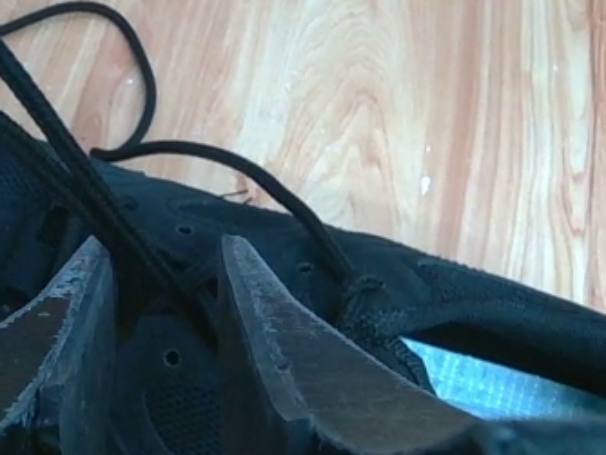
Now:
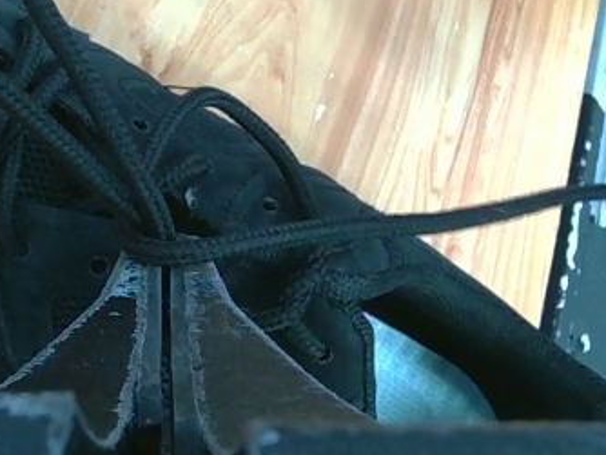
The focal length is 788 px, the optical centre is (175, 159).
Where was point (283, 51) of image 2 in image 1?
[373, 139]
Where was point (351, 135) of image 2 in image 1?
[464, 198]
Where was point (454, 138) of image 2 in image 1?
[584, 174]
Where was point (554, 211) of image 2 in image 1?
out of view
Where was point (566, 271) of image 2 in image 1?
out of view
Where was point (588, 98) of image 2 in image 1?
out of view
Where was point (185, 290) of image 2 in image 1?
on the gripper
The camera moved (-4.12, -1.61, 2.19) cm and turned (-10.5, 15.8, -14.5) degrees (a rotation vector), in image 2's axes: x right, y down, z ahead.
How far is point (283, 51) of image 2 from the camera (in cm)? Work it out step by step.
Match in image 1: (373, 139)
Lens distortion: small
Without the rotation = (373, 139) rotated by (10.5, -15.8, 14.5) degrees = (172, 18)
Disparity in x = 172 - 283 = -111 px
Pixels from centre = 172 - 175 = -3 px
Depth = (focal length * move right - pixels from centre * move ahead) / disparity = (788 * (-4.12) - (-3) * 2.19) / (-111) = (-3246.56 - (-6.57)) / (-111) = -3239.99 / (-111) = 29.2 cm
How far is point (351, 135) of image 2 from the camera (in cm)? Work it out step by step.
Match in image 1: (464, 198)
Lens distortion: small
Without the rotation = (464, 198) rotated by (10.5, -15.8, 14.5) degrees = (237, 96)
Disparity in x = 237 - 351 = -114 px
Pixels from centre = 237 - 175 = 62 px
Depth = (focal length * move right - pixels from centre * move ahead) / disparity = (788 * (-4.12) - 62 * 2.19) / (-114) = (-3246.56 - 135.78) / (-114) = -3382.34 / (-114) = 29.7 cm
